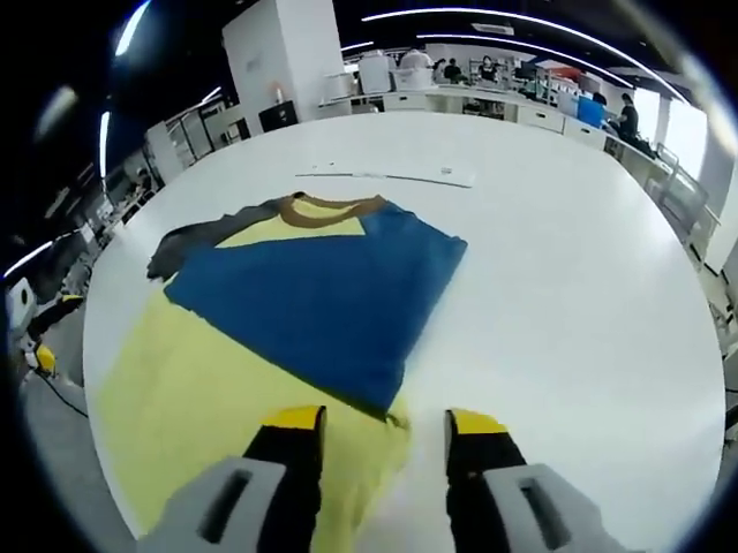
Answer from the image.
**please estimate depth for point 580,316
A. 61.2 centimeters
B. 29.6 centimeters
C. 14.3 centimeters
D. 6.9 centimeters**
C

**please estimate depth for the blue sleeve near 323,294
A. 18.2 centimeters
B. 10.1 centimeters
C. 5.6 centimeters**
A

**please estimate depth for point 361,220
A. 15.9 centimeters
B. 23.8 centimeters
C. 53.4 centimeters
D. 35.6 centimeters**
B

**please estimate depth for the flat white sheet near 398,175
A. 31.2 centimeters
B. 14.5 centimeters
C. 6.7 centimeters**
A

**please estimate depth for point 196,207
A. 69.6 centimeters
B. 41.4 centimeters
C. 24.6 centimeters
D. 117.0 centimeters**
B

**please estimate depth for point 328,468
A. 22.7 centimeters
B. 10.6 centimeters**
B

